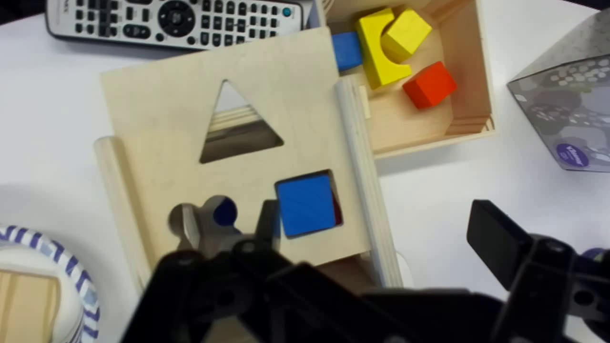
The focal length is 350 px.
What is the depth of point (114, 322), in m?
0.317
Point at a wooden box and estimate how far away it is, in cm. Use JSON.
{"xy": [157, 102], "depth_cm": 18.8}
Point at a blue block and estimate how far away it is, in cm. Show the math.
Location: (307, 204)
Edge pixels: (302, 179), (311, 231)
Apparent size = √((311 - 302)² + (231 - 179)²) = 53 px
Actual size ≈ 3.0 cm
Distance = focal length · actual size / apparent size = 350 · 3.0 / 53 = 19.8 cm
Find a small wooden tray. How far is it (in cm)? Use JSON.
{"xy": [469, 57], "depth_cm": 29.6}
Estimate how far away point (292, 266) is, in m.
0.098
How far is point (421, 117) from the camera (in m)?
0.334
